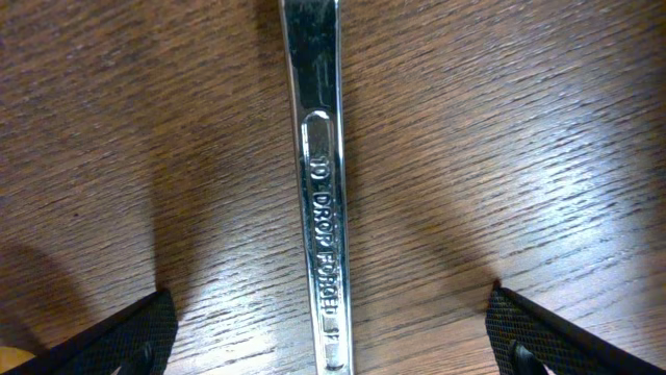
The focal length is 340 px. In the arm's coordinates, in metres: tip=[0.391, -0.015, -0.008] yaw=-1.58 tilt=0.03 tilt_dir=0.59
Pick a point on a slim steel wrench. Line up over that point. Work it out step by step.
Slim steel wrench: at (315, 131)
Where the gripper would land: (330, 307)
Offset right in the picture ≈ -0.003 m
Offset up in the picture ≈ 0.051 m
Picture right, in the arm's axes = (cos(yaw), sin(yaw)) = (cos(-1.58), sin(-1.58)) = (-0.009, -1.000)
Picture up, in the arm's axes = (-sin(yaw), cos(yaw)) = (1.000, -0.009)
Move = offset right × picture right + offset up × picture up = -0.003 × (-0.009, -1.000) + 0.051 × (1.000, -0.009) = (0.051, 0.003) m
Goal = tip + move = (0.391, -0.015) + (0.051, 0.003) = (0.442, -0.012) m
Distance to move = √(0.051² + 0.003²) = 0.051 m
Lined up already (within 0.02 m)? 0.051 ≥ 0.02, so no
